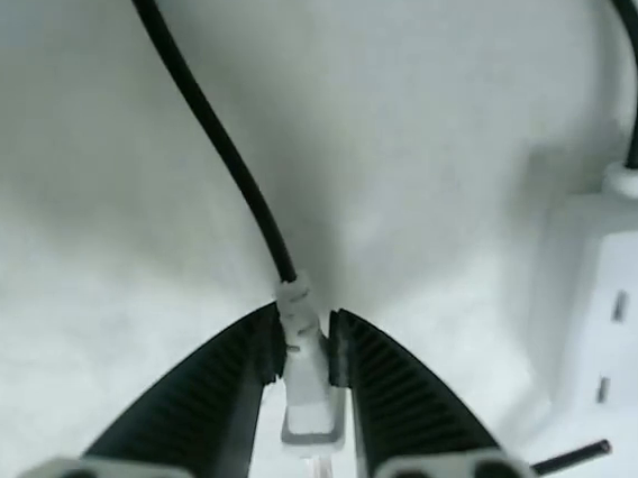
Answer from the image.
So how far away from us is pixel (135, 35) in this picture?
[A] 11 cm
[B] 15 cm
=> A
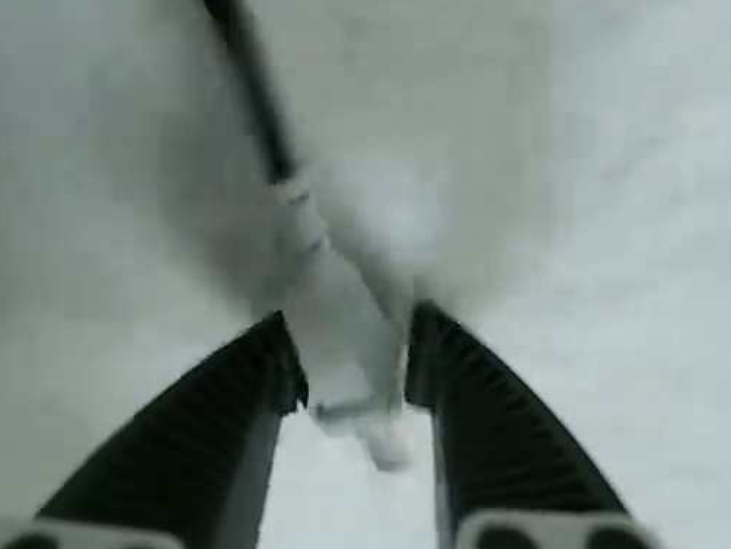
So how far away from us is the white two-prong plug seen at (331, 287) in this picture?
[A] 4 cm
[B] 8 cm
[C] 6 cm
[D] 12 cm
=> D
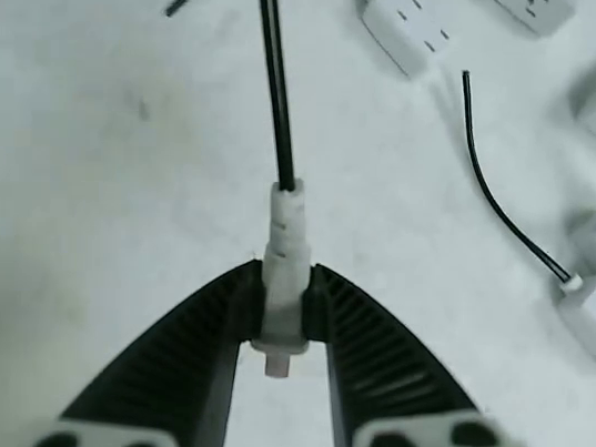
So how far away from us is pixel (203, 415) in this picture?
[A] 8 cm
[B] 12 cm
=> A
